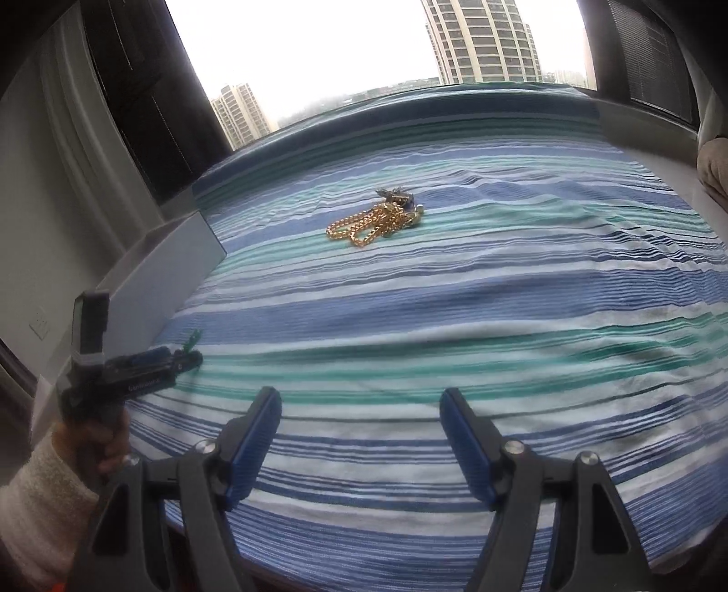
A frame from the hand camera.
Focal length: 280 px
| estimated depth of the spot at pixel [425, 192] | 37.0 cm |
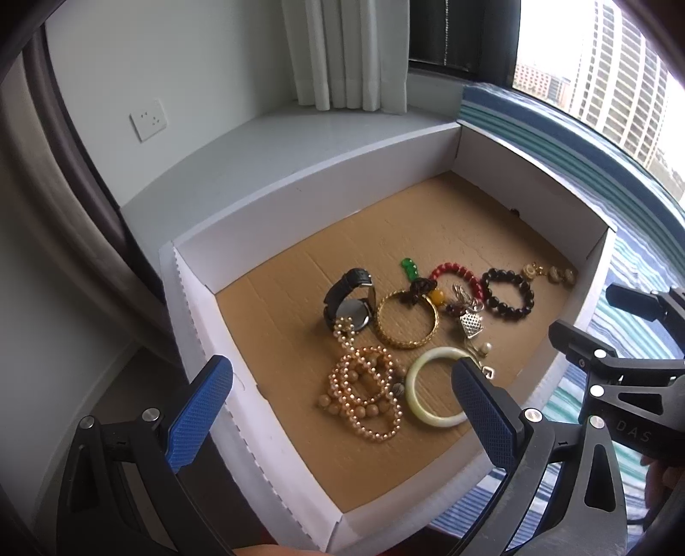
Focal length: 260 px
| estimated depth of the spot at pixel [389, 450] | 19.7 cm |
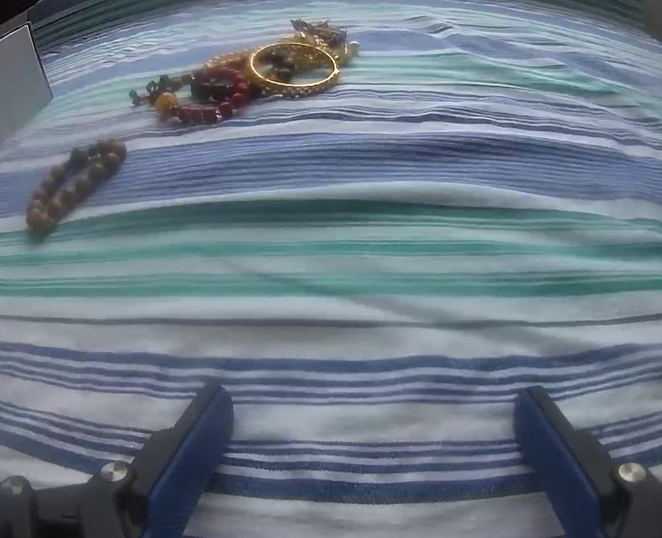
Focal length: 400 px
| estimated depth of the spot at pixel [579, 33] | 38.8 cm |
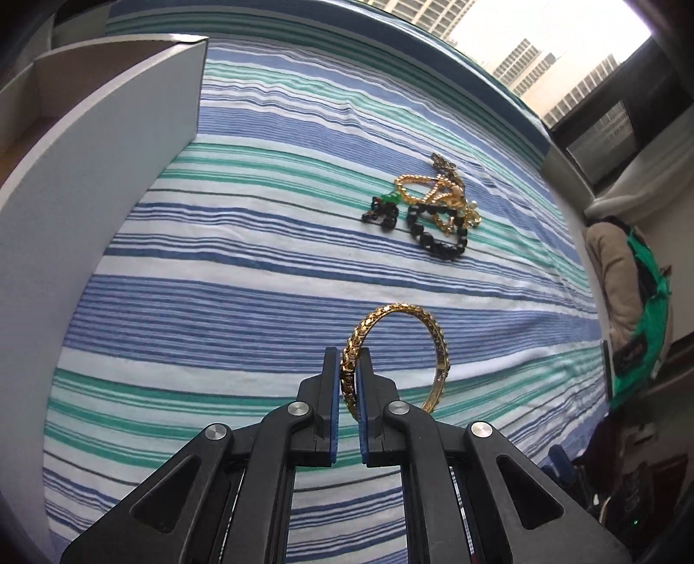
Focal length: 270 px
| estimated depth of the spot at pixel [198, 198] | 17.3 cm |
